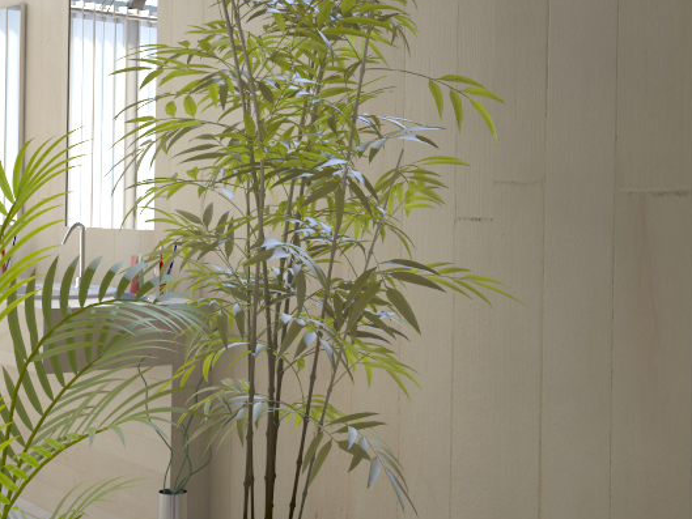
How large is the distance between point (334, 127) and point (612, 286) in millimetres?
672

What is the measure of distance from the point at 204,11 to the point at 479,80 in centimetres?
120

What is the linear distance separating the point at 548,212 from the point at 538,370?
0.33 meters

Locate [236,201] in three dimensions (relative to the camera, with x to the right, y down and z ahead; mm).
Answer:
(-316, -166, 3319)

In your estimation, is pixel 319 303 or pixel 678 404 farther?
pixel 319 303

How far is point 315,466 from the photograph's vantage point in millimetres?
2118

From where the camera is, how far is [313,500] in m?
3.05

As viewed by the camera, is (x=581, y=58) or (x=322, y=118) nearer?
(x=322, y=118)

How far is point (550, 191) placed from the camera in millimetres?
2400

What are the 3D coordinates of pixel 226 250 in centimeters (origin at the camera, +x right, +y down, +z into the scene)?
(-24, -2, 234)

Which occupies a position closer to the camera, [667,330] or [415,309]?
[667,330]

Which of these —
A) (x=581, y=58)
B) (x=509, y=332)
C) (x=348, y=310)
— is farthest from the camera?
(x=509, y=332)

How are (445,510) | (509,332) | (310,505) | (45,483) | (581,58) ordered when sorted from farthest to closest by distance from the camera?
(45,483) > (310,505) > (445,510) > (509,332) > (581,58)

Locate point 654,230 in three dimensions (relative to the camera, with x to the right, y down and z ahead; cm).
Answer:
(58, -5, 220)

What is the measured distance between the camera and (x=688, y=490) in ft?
7.06

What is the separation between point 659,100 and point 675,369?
0.51 metres

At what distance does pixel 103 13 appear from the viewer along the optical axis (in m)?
3.97

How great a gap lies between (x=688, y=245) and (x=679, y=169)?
0.14m

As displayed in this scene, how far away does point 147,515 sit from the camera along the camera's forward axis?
11.4ft

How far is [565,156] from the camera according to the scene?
7.76 feet

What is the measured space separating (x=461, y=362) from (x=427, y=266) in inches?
20.1

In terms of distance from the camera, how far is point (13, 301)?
192 centimetres

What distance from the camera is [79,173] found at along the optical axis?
13.5 feet
